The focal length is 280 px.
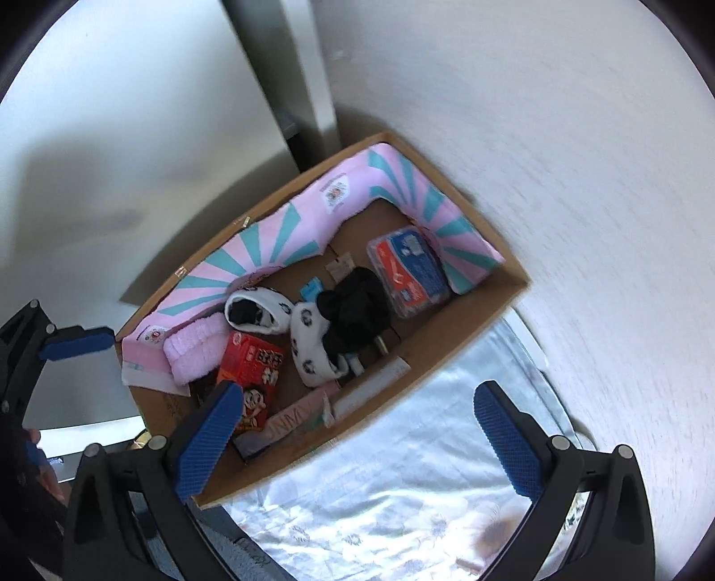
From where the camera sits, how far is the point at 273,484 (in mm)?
253

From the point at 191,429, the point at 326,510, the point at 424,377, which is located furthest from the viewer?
the point at 326,510

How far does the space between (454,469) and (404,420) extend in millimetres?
86

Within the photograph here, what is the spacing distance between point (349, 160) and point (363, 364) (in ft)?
0.63

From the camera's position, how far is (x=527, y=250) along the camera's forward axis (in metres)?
0.17

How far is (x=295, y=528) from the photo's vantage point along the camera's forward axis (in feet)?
0.78

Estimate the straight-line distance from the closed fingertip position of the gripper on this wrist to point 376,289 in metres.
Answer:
0.13

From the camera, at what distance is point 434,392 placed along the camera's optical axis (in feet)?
0.87

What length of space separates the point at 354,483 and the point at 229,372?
0.18 meters

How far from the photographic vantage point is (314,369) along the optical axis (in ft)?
0.82

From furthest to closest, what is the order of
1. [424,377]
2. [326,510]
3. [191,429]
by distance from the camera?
[326,510], [424,377], [191,429]

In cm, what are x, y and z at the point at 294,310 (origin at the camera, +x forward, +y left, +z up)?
(26.1, 5.8, -1.4)

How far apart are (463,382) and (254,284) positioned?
0.802ft

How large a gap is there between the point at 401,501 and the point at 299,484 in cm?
11.6

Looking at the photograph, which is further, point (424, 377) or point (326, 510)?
point (326, 510)

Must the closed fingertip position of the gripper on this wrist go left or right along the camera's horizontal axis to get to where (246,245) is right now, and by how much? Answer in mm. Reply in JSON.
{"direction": "left", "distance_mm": 96}

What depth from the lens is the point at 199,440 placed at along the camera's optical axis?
0.07 meters

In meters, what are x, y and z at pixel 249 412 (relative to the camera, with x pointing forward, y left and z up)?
(0.233, 0.101, -0.111)

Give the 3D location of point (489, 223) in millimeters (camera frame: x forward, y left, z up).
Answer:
(197, -108, 59)

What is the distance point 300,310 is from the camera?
0.26 metres

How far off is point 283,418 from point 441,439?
0.17 m

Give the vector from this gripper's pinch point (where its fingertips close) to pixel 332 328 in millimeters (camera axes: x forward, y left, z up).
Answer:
(126, 21, 7)

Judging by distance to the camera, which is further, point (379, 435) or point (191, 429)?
point (379, 435)

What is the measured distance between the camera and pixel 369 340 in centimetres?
25.7

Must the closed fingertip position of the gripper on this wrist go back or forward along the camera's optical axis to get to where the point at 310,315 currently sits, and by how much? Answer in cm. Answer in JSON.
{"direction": "forward", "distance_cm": 13.0}

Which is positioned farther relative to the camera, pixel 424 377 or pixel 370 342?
pixel 370 342

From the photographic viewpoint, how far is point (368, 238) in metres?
0.28
